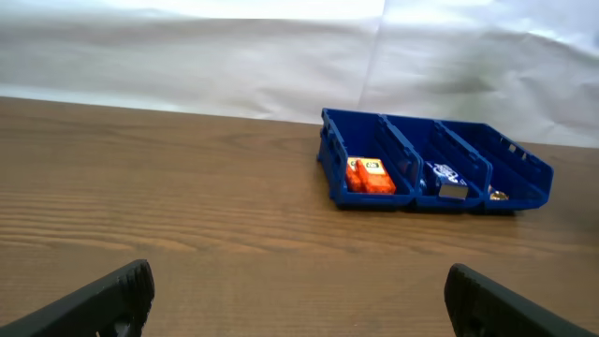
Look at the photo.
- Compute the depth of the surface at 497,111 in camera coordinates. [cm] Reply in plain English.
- 61.5 centimeters, roughly.
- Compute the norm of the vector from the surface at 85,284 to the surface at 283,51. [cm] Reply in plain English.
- ~43.3 centimeters
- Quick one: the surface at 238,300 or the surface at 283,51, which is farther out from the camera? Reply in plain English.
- That would be the surface at 283,51.
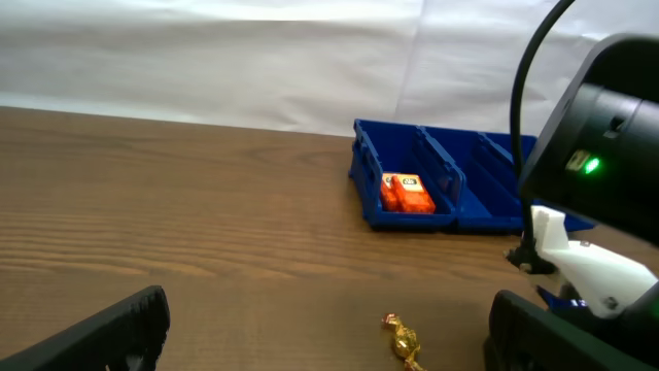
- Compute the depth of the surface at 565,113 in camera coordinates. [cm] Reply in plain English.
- 11.5 centimeters, roughly.
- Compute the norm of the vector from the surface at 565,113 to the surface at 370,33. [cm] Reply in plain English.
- ~44.7 centimeters
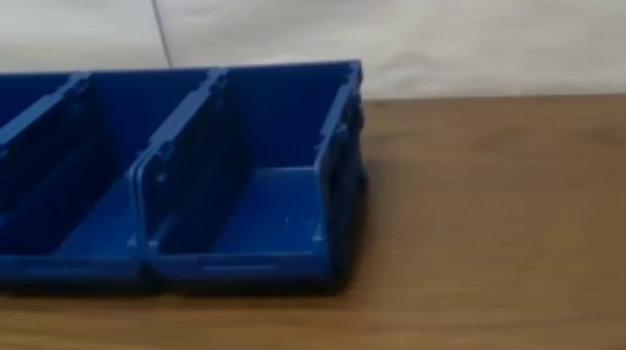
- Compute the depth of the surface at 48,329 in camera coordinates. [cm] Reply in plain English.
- 40.3 centimeters, roughly.
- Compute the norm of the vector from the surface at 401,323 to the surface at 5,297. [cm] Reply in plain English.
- ~22.9 centimeters
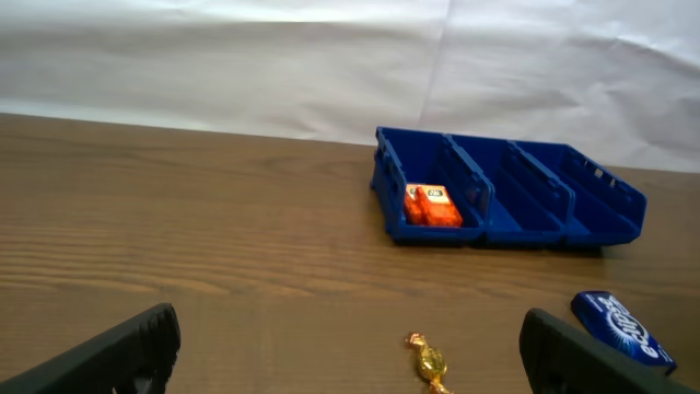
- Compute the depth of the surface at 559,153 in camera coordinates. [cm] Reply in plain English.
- 49.9 centimeters, roughly.
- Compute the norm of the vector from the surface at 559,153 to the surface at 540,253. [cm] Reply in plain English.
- ~16.4 centimeters
